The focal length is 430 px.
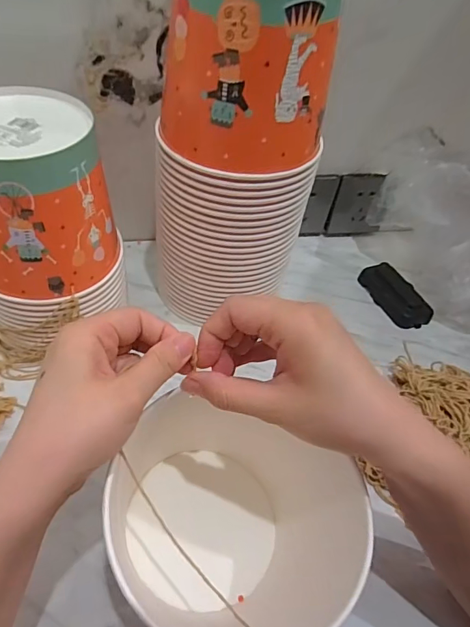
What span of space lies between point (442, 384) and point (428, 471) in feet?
0.827

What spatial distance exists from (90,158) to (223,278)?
184 millimetres

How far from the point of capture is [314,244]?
0.682 meters

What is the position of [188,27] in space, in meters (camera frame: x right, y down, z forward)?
(-0.040, -0.215, 0.365)

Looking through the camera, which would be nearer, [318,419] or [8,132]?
[318,419]

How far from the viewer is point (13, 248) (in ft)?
1.244

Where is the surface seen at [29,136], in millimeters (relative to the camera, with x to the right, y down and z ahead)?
(-179, -147, 379)

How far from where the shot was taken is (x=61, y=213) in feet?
1.240

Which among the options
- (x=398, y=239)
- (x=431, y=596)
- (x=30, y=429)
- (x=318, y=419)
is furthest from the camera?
(x=398, y=239)

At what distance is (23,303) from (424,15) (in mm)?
522

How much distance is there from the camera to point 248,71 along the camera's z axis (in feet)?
1.188

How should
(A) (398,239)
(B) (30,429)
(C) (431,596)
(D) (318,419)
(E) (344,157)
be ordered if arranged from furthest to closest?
(A) (398,239) > (E) (344,157) > (C) (431,596) > (D) (318,419) > (B) (30,429)

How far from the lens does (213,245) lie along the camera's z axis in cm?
46.8

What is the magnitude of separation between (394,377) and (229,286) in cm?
21.7

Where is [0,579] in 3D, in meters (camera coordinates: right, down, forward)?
(-0.121, 0.137, 0.194)

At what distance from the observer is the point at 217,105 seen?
1.242 feet

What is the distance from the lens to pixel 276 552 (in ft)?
1.157

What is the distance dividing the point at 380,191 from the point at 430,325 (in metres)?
0.195

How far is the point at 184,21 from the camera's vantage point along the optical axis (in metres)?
0.365

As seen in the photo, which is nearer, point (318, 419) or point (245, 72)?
point (318, 419)

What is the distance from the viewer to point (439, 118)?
0.627m

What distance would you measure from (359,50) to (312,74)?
0.212 metres
